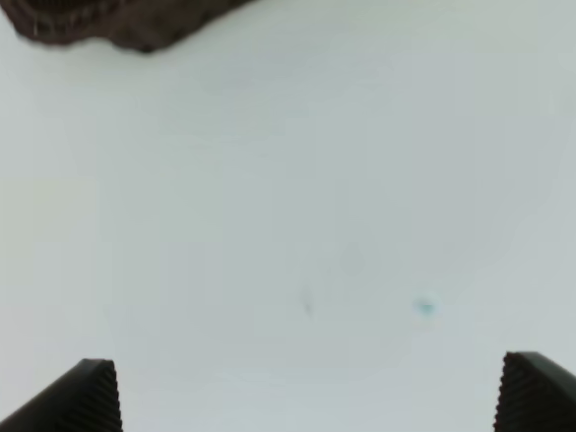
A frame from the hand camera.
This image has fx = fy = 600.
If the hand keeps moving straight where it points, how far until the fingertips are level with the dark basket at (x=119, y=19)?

22.9cm.

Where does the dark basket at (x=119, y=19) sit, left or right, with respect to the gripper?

Left.

